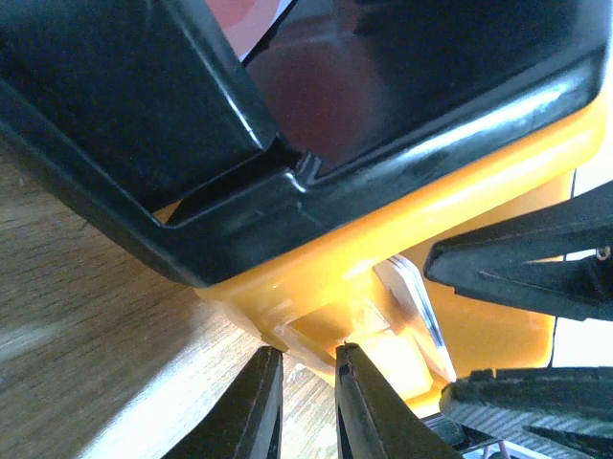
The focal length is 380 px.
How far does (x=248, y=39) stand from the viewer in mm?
81

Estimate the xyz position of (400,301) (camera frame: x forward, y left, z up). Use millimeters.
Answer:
(80, -20, -15)

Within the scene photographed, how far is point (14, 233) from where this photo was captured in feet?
0.208

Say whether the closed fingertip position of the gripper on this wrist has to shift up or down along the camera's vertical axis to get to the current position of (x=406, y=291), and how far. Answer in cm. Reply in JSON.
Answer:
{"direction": "up", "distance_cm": 2.3}

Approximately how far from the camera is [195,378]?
10.2cm

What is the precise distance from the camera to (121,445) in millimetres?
85

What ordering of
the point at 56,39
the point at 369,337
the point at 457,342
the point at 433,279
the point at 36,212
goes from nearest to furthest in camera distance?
the point at 56,39 → the point at 36,212 → the point at 369,337 → the point at 433,279 → the point at 457,342

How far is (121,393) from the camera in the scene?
8.4 centimetres

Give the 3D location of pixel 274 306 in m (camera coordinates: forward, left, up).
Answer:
(0.064, 0.005, -0.012)

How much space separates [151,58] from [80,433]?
79 mm

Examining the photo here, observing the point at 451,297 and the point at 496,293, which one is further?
the point at 451,297

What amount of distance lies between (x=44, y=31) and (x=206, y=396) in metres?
0.097

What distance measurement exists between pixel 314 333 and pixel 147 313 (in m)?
0.040

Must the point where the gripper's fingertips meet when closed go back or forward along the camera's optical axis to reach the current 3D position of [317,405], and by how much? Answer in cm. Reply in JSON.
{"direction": "forward", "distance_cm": 6.6}

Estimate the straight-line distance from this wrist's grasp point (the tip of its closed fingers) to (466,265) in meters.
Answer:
0.050

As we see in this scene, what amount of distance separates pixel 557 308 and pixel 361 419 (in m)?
0.089

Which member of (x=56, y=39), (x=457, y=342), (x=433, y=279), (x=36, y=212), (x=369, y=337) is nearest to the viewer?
(x=56, y=39)

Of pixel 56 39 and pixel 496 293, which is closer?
pixel 56 39

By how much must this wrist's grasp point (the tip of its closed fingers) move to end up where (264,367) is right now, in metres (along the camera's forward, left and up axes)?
(-0.017, 0.009, 0.006)

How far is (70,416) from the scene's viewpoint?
7.5 cm

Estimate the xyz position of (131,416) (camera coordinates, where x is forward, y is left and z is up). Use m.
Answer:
(0.087, 0.040, -0.043)

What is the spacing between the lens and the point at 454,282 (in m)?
0.109

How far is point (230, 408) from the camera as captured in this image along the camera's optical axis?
6.3 cm

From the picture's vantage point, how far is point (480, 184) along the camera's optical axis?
0.053m

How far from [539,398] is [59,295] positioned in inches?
3.64

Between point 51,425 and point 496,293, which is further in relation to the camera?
point 496,293

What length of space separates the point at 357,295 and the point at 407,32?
0.047 m
